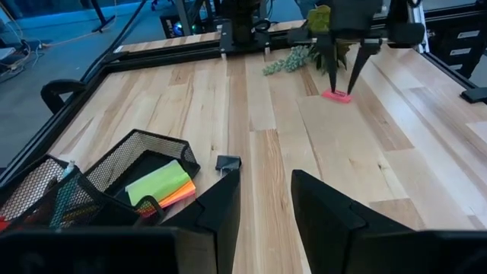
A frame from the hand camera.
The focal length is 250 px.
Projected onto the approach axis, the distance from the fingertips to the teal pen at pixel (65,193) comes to 106 mm.
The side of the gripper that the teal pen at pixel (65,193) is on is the left.
